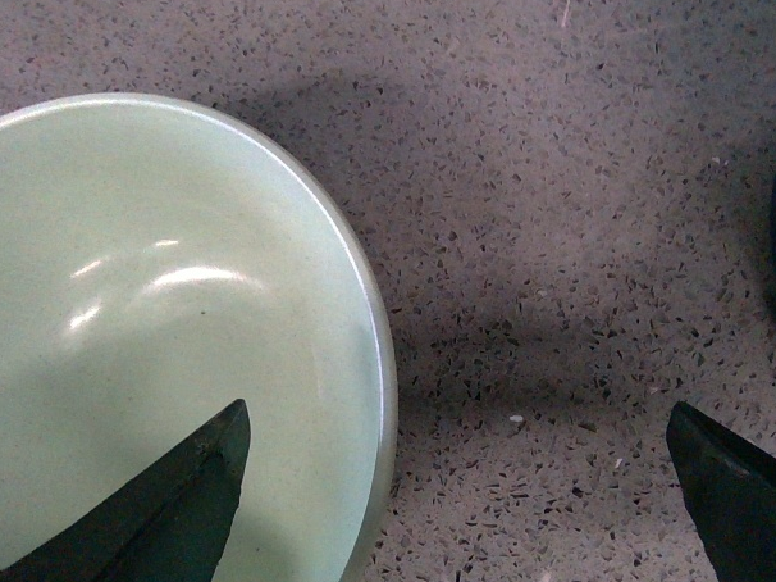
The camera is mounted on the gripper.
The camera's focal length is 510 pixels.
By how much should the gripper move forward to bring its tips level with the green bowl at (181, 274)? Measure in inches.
Around 2.2 inches forward.
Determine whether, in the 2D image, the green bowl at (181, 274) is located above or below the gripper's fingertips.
In the 2D image, the green bowl at (181, 274) is above the gripper's fingertips.
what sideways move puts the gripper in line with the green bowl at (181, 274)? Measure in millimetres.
That's 73 millimetres to the left.
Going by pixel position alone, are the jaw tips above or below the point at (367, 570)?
The jaw tips appear above the point at (367, 570) in the shot.
